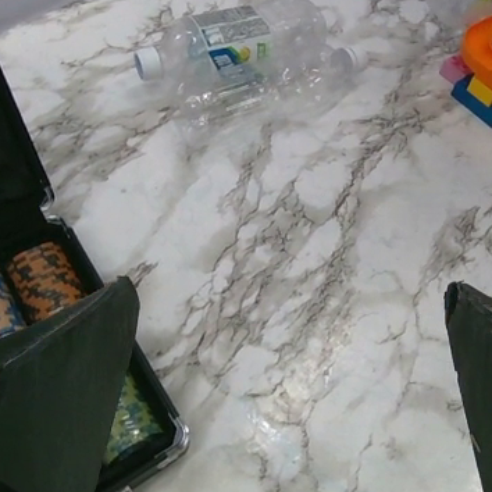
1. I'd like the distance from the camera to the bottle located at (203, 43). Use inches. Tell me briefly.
It's roughly 20.4 inches from the lens.
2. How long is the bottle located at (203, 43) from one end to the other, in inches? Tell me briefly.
About 7.8 inches.
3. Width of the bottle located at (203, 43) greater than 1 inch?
Yes.
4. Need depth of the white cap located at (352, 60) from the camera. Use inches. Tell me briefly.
Somewhere near 22.3 inches.
